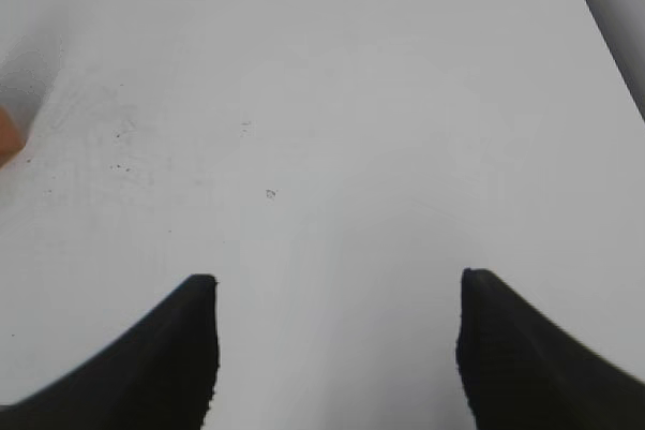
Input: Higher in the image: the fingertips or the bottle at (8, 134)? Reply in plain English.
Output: In the image, the bottle at (8, 134) appears higher than the fingertips.
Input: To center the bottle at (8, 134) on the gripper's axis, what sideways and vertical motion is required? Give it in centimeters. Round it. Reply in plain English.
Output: Aligning the claw with the bottle at (8, 134) in the tool frame takes 27 centimeters left and 6 centimeters down.
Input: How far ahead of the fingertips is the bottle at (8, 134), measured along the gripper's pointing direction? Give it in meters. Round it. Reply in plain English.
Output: The along-axis distance from the fingertips to the bottle at (8, 134) works out to 0.33 meters.
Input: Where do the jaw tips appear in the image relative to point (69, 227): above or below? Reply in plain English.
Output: The jaw tips appear below point (69, 227) in the image.
